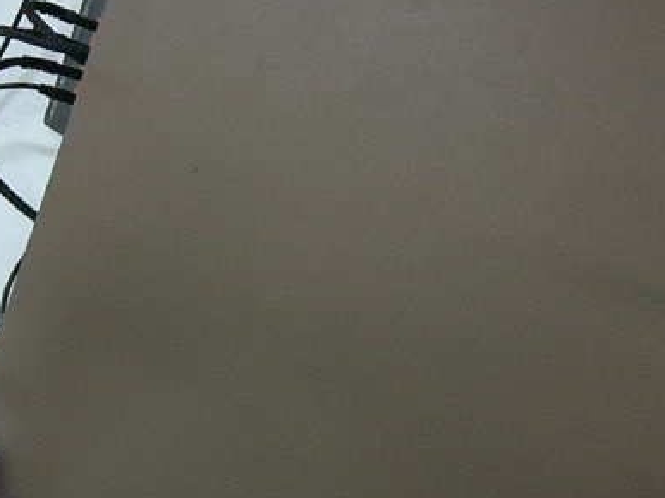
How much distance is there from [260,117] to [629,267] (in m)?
0.154

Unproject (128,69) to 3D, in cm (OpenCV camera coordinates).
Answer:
(-9.3, -8.2, 35.9)

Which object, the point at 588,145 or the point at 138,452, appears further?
the point at 138,452

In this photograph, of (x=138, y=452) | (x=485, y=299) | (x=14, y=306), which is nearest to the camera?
(x=485, y=299)

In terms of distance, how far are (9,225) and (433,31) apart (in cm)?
35.9

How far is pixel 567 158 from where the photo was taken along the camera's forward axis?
26.9 cm

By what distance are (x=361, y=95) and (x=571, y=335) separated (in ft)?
0.387

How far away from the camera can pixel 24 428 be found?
0.372 meters

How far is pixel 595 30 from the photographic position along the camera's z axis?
0.268 meters

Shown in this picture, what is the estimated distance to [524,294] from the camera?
0.273 meters

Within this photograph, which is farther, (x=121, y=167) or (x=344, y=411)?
(x=121, y=167)

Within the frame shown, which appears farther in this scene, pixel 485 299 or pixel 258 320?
pixel 258 320

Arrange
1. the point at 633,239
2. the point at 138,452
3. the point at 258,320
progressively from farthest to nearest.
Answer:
the point at 138,452, the point at 258,320, the point at 633,239

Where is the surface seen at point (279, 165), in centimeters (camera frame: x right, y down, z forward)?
(-2.2, -3.4, 32.1)

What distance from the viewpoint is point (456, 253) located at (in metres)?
0.284

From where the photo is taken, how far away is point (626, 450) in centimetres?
25.5

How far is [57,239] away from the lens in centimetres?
37.2

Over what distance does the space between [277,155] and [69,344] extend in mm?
136

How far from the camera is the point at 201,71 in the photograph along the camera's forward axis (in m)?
0.340

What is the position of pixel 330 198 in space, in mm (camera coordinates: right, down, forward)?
(-1, -20, 309)

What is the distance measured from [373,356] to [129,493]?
0.431 ft

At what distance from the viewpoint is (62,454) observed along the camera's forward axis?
36.2 cm

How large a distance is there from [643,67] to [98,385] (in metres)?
0.257
